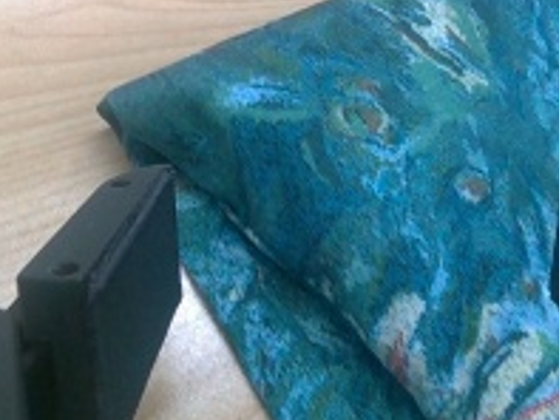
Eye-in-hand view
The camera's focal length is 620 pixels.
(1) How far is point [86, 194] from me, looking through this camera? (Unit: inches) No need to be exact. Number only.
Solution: 6
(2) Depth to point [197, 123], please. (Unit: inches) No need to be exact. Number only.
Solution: 5
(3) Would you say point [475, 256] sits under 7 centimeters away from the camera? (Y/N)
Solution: N
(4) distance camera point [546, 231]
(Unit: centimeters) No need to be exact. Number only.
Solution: 16
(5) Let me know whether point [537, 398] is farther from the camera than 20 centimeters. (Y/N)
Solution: N
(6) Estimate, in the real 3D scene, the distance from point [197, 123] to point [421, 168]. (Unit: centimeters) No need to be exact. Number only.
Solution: 5
